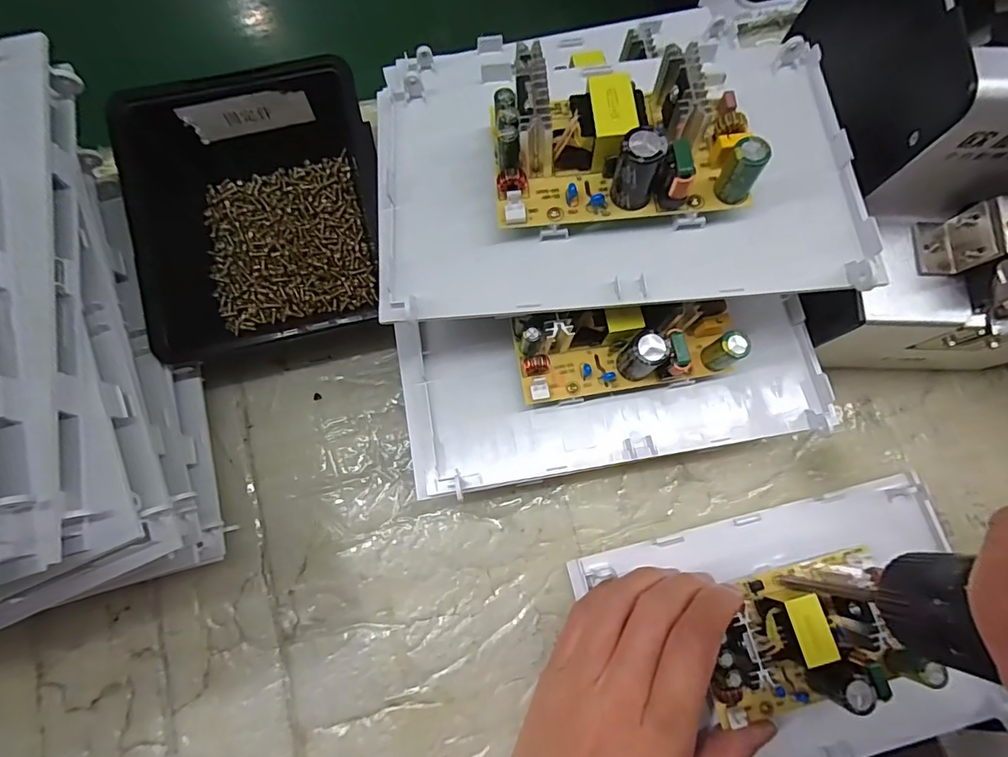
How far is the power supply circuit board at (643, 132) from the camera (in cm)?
19.5
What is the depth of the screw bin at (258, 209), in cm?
27.0
